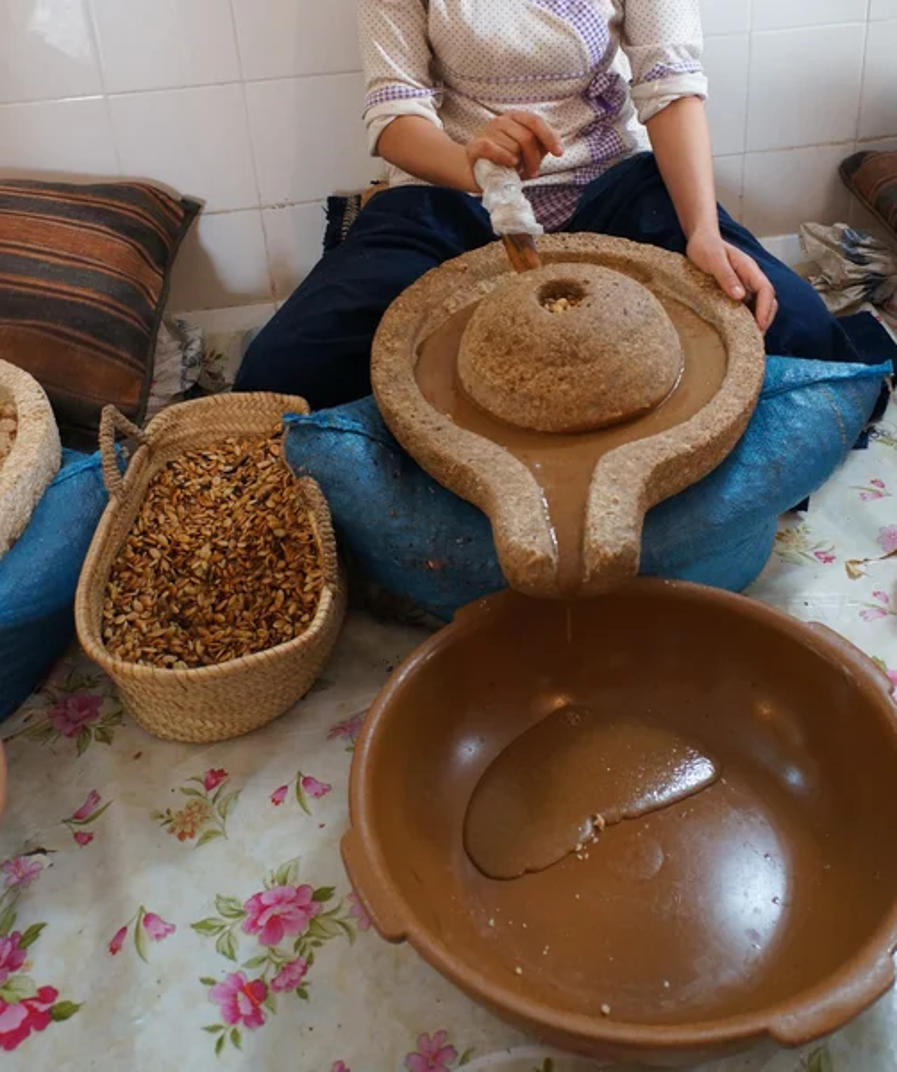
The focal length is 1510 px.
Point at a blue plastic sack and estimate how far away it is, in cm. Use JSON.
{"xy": [672, 540], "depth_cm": 151.2}
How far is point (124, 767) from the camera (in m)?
1.582
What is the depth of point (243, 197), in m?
2.095
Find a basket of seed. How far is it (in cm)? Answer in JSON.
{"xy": [211, 569], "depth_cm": 161.3}
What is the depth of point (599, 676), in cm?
149.0
